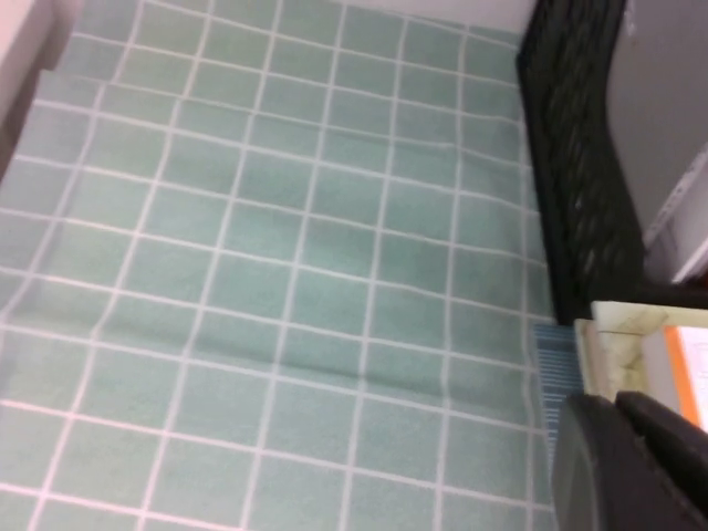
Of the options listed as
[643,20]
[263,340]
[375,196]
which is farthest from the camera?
[375,196]

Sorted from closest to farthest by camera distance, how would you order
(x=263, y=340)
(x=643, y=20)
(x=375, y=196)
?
(x=643, y=20)
(x=263, y=340)
(x=375, y=196)

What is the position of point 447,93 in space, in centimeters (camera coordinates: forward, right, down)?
(52.1, 7.0, -13.8)

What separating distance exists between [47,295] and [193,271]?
0.265ft

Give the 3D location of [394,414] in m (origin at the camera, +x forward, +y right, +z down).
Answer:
(0.375, 0.021, 0.080)

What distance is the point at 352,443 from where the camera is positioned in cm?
36.5

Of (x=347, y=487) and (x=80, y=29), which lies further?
(x=80, y=29)

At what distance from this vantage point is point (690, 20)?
0.959 ft

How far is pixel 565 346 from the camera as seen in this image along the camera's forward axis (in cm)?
34.9

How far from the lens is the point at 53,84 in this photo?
454 millimetres

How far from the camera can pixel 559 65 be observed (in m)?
0.46

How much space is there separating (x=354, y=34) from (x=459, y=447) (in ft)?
1.09

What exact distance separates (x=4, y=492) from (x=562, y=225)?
0.35m

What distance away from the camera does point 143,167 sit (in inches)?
17.24

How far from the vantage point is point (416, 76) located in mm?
524

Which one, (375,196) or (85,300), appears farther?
(375,196)

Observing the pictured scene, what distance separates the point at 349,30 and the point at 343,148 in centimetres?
12.5

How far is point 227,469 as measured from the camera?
0.35 metres

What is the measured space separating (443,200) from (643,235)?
150 mm

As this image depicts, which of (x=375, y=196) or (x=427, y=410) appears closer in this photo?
(x=427, y=410)

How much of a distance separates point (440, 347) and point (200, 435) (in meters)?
0.15

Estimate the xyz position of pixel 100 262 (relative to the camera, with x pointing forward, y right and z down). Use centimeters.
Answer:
(39.9, -15.1, -0.5)

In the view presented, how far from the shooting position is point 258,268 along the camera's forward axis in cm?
41.3
